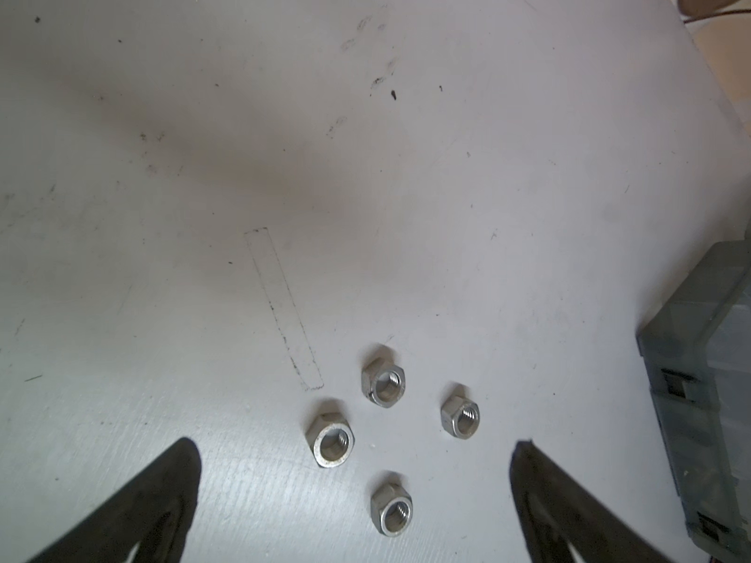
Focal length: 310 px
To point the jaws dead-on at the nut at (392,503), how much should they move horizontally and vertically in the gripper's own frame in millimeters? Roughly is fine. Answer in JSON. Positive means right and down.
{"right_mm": 24, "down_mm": 113}
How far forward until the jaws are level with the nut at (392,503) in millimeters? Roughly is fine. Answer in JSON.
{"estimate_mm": 54}
